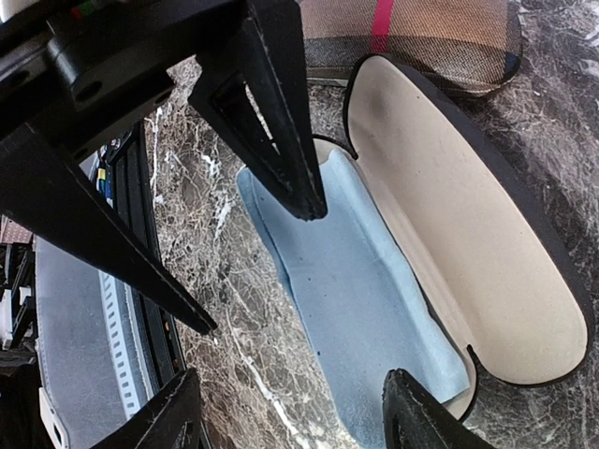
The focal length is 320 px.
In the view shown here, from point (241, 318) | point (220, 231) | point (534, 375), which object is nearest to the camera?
point (534, 375)

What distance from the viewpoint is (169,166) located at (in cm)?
28.1

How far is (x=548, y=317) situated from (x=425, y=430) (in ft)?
0.193

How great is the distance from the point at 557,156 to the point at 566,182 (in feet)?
0.044

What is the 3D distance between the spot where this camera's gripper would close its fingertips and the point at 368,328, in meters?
0.044

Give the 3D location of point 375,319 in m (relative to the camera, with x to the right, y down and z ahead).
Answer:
(0.036, 0.040, 0.128)

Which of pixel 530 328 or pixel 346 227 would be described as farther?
pixel 346 227

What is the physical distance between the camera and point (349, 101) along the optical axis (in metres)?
0.159

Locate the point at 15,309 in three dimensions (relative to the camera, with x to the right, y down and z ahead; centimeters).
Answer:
(-68.5, 20.9, 57.5)

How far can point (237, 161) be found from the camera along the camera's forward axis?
0.756ft

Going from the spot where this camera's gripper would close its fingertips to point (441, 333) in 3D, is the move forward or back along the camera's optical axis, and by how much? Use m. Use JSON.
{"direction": "forward", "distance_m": 0.030}

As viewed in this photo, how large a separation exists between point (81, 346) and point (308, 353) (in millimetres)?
343

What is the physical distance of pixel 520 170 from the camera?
124mm

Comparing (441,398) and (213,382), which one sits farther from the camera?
(213,382)

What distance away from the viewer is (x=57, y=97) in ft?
0.201

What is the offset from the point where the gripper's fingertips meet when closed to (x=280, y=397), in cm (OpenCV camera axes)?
(-0.7, 5.1, 8.1)

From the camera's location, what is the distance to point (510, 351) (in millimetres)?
98

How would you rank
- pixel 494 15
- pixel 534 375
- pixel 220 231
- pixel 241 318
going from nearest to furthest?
pixel 534 375 < pixel 494 15 < pixel 241 318 < pixel 220 231

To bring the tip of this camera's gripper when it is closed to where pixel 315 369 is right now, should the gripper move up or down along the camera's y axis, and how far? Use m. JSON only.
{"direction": "down", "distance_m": 0.028}

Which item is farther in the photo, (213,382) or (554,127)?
(213,382)

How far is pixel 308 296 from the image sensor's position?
4.60 inches

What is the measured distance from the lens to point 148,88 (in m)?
0.103

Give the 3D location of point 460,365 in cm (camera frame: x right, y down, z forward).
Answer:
(7.1, 5.9, 11.3)

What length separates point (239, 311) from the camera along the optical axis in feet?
0.669

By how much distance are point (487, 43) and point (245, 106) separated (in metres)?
0.114

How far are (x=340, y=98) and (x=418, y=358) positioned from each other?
15.4 centimetres
